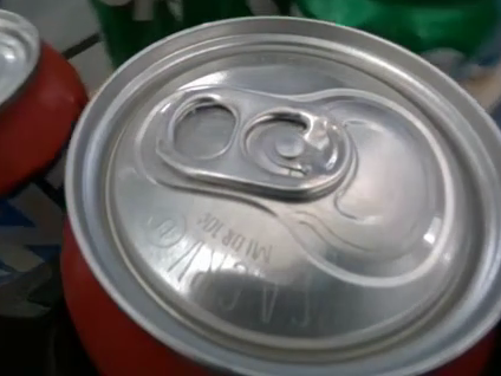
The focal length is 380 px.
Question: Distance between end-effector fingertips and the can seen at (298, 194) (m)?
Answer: approx. 0.049 m

